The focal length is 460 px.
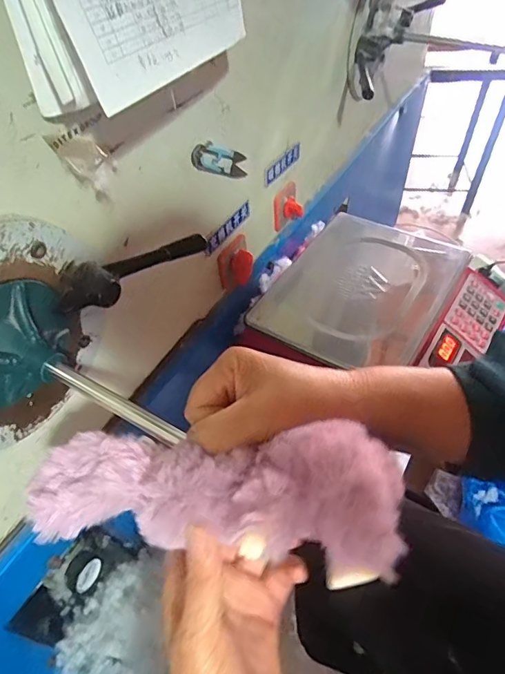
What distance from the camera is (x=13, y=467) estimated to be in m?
0.425

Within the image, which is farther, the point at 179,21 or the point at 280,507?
the point at 179,21

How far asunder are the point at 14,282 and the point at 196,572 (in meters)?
0.247

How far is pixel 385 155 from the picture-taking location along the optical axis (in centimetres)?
139.2

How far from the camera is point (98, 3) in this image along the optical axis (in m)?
0.280

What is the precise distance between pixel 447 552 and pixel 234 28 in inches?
19.49

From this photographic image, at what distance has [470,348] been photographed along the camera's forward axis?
65.4cm

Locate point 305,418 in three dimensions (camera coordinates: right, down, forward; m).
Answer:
(0.031, 0.047, 0.270)

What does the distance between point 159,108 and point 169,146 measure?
1.64 inches

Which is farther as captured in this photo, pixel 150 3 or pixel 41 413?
pixel 41 413

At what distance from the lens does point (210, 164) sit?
0.527m

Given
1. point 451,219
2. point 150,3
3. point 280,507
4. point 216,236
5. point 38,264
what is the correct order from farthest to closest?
point 451,219, point 216,236, point 38,264, point 150,3, point 280,507

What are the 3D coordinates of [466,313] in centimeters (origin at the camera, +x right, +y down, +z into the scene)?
(31.6, -3.4, 68.2)

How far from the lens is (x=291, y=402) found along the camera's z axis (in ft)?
0.887

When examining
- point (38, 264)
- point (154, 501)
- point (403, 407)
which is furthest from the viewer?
point (38, 264)

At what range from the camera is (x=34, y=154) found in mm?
332

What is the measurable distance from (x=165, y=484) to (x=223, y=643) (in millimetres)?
86

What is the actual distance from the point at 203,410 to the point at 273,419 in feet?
0.145

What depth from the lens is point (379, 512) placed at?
0.736 feet

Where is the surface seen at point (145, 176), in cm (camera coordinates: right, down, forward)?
(-10.3, -15.4, 44.5)

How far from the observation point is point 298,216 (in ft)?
2.443

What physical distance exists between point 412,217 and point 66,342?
150.4cm

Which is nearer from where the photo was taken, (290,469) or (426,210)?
(290,469)
